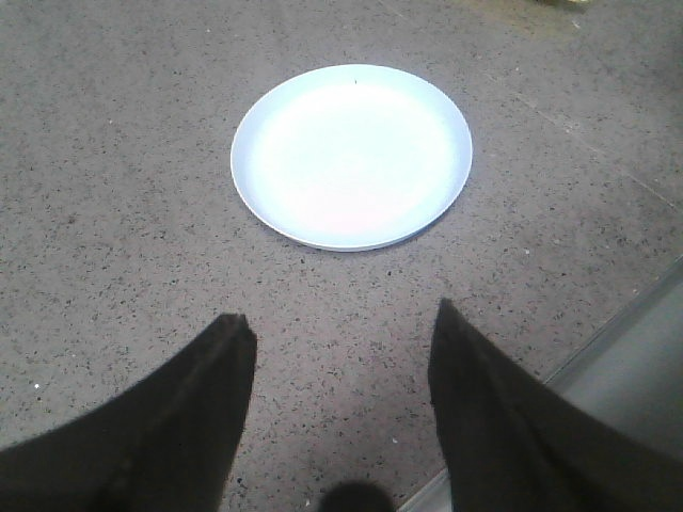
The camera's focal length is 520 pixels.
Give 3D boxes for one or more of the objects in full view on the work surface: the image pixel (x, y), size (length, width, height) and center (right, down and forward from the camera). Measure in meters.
- white plate: [344, 157]; [0.175, 0.173, 0.017]; [0.006, -0.081, 0.406] m

